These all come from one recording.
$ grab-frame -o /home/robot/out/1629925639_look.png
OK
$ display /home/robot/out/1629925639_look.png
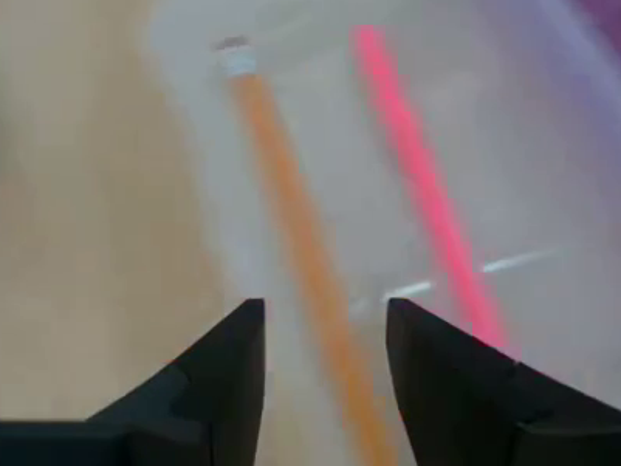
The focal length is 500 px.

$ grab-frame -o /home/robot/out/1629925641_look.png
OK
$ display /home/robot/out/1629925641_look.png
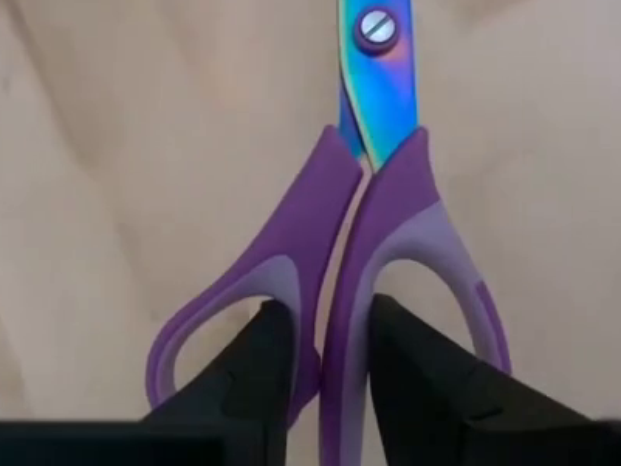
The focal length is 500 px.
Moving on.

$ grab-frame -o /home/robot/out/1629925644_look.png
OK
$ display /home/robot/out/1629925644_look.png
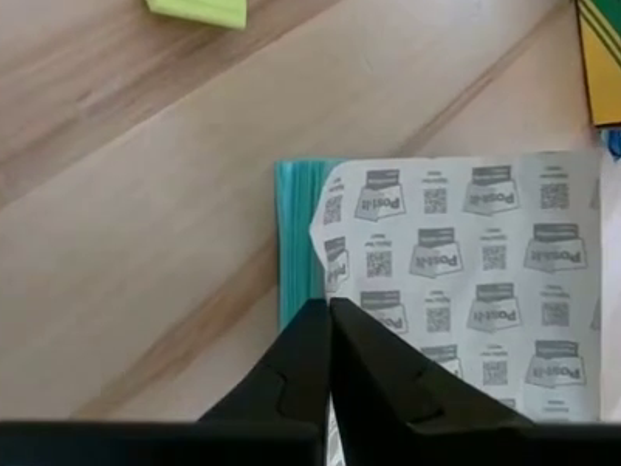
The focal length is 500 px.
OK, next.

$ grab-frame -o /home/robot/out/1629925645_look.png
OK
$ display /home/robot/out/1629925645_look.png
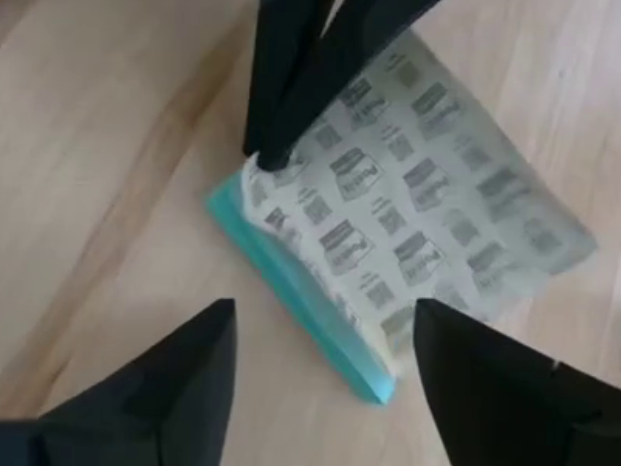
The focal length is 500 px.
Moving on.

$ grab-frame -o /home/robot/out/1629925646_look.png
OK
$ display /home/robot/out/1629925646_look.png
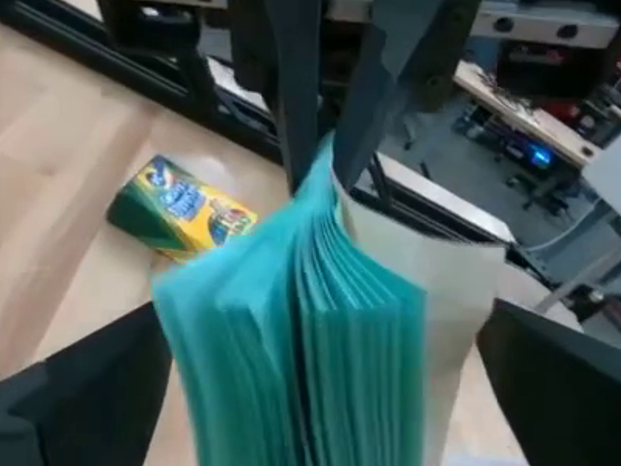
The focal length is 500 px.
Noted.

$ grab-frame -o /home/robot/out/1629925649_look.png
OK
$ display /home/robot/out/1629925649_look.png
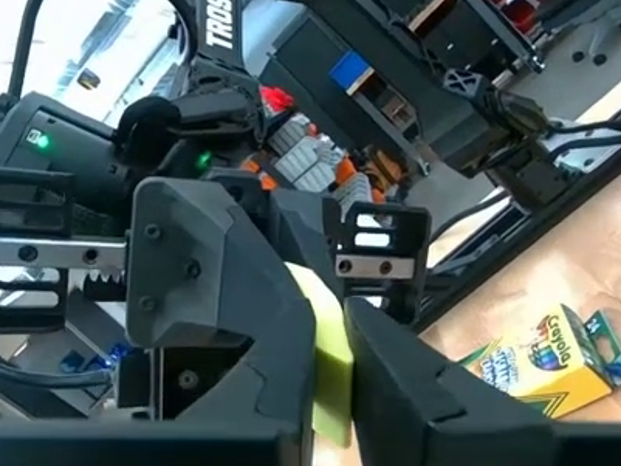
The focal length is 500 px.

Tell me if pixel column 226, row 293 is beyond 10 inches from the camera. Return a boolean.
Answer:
False
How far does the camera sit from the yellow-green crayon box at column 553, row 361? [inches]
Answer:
Depth: 13.2 inches.
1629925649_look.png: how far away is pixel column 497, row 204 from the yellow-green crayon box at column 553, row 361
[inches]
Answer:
Straight line: 11.8 inches.
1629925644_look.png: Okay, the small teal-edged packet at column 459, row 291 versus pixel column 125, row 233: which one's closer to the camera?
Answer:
Should be pixel column 125, row 233.
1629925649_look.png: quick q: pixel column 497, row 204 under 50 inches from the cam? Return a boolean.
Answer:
True
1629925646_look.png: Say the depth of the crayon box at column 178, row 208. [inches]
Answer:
14.1 inches or so.
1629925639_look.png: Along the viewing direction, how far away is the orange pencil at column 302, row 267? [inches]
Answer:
Close to 7.5 inches.
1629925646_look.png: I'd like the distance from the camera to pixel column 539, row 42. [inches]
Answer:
The camera is 6.9 inches from pixel column 539, row 42.
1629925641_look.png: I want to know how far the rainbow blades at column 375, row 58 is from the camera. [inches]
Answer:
The depth is 3.8 inches.
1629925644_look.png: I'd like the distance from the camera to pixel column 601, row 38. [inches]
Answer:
Maybe 7.9 inches.
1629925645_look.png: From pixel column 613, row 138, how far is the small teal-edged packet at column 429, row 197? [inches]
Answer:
Roughly 5.7 inches in a straight line.
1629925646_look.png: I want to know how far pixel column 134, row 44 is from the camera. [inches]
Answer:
Approximately 7.5 inches.
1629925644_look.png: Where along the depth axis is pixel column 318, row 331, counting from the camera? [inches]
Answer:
The camera is 3.4 inches from pixel column 318, row 331.
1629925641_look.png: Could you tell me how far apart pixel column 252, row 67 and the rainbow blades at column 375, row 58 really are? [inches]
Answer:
3.7 inches
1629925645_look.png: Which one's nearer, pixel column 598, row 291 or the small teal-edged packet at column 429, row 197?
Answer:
The small teal-edged packet at column 429, row 197.
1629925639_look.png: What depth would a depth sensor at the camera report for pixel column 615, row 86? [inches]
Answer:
7.8 inches or so.
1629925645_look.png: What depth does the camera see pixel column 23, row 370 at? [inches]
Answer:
That's 4.0 inches.
